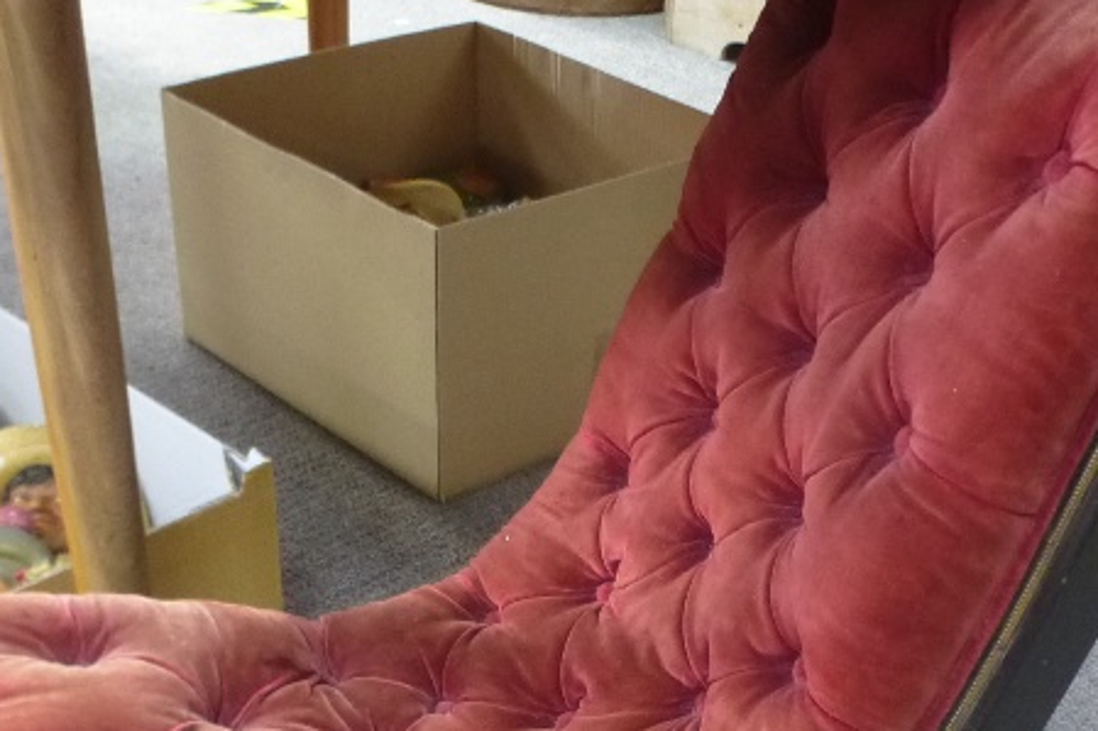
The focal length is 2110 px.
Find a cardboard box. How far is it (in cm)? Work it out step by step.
Pixel: (399, 279)
Edges: (179, 235), (659, 240)
Apparent size = √((659 − 179)² + (240 − 235)²) = 480 px
True size ≈ 40.3 cm
Distance = focal length × true size / apparent size = 2110 × 40.3 / 480 = 177.2 cm
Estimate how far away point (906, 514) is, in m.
1.00
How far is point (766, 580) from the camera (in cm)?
108.5
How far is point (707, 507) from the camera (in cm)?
113.8
